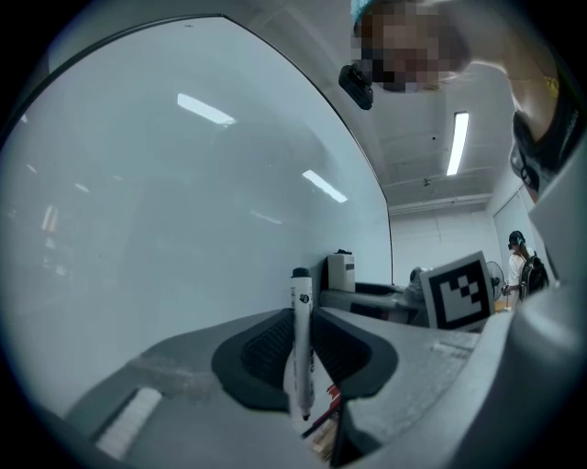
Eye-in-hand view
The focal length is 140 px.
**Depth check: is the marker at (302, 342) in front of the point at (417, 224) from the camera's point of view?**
yes

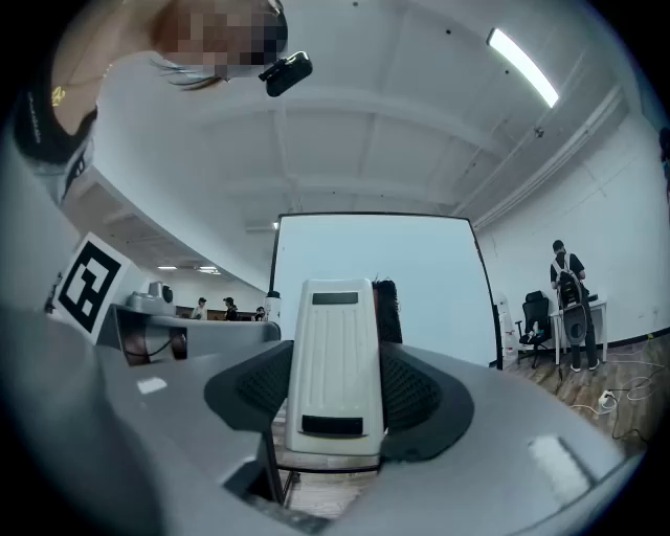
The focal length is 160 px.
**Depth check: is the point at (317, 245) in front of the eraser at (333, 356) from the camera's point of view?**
no

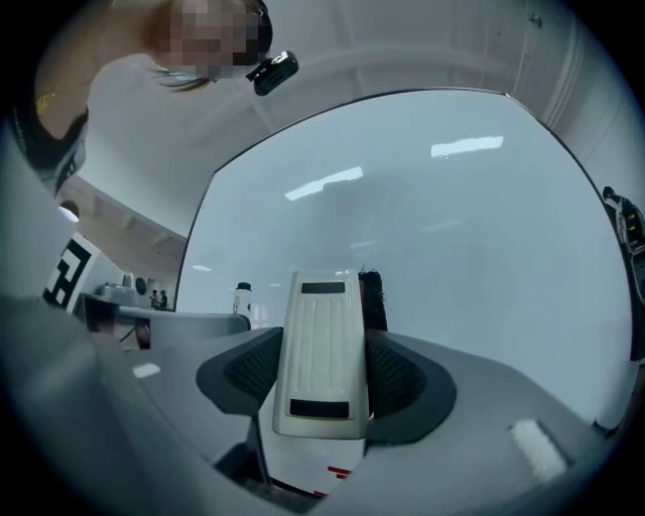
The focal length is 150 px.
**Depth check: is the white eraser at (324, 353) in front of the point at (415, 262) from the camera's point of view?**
yes

